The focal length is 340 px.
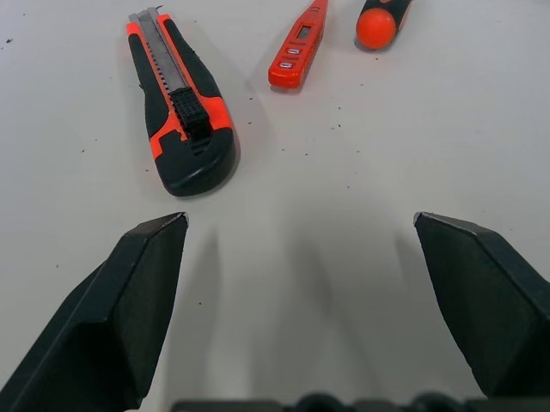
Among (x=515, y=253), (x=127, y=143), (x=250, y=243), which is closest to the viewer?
(x=515, y=253)

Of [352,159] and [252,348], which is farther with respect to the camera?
[352,159]

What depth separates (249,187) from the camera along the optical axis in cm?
14.4

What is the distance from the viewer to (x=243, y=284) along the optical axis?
12.2 centimetres

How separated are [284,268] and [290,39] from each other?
0.428ft

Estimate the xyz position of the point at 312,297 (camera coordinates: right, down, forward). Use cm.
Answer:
(1.3, 3.2, 11.8)

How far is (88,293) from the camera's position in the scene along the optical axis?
2.44 inches

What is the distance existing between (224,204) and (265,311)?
4.7 centimetres

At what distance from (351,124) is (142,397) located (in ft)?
0.447

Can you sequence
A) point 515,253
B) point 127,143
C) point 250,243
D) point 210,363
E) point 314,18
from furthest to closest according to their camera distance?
point 314,18 → point 127,143 → point 250,243 → point 210,363 → point 515,253

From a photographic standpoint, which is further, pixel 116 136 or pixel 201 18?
pixel 201 18

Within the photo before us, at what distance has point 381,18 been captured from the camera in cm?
18.0

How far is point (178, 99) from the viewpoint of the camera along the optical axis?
0.157 metres

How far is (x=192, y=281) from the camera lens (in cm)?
12.4

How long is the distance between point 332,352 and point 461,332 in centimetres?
4.3

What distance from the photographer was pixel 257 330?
0.114m

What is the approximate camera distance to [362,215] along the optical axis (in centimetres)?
13.4

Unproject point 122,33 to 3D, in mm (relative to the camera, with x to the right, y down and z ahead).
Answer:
(-98, -110, 214)

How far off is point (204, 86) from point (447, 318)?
0.461ft

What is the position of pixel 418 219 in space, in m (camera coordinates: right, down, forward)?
(0.043, 0.004, 0.103)

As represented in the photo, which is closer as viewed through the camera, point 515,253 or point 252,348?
point 515,253

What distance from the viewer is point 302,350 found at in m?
0.109

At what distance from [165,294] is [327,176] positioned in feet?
0.284
